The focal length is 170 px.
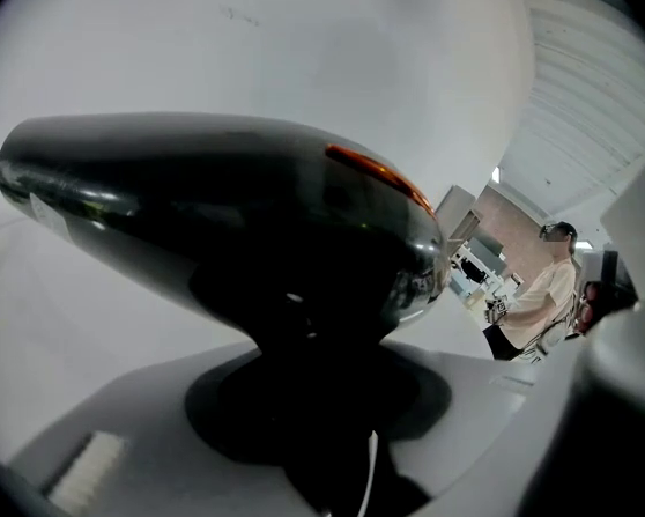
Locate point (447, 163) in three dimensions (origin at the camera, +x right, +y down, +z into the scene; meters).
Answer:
(0.522, -0.390, 0.576)

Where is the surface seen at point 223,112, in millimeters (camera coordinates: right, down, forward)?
(-151, -222, 196)

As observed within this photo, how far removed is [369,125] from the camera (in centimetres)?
32.9

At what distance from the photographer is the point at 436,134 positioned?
0.435 m

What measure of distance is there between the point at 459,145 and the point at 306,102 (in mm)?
688

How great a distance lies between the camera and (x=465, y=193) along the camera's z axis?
0.658 metres

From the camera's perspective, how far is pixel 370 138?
1.161 ft

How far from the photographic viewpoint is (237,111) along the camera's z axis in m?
0.205

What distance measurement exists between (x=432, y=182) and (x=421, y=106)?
0.337m

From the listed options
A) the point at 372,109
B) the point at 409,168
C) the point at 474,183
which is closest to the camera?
the point at 372,109

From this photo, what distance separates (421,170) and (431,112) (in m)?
0.198

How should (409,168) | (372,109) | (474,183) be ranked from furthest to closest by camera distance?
(474,183) → (409,168) → (372,109)

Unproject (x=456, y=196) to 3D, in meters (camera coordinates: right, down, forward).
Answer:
(0.646, -0.297, 0.694)

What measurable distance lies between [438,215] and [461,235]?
370 millimetres

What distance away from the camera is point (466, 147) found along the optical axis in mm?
565

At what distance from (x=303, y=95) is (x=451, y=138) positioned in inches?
23.39

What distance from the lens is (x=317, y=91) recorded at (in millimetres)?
236

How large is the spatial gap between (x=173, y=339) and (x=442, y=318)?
43.4 centimetres

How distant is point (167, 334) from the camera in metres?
0.110

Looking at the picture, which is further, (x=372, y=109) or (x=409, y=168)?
(x=409, y=168)

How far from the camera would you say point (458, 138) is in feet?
1.634
